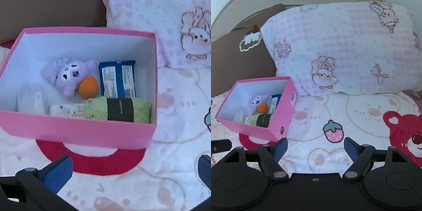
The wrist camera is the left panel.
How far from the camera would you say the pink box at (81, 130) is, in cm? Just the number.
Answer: 32.7
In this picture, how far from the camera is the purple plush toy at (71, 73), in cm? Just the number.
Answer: 42.6
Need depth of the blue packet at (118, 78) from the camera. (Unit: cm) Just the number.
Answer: 43.5
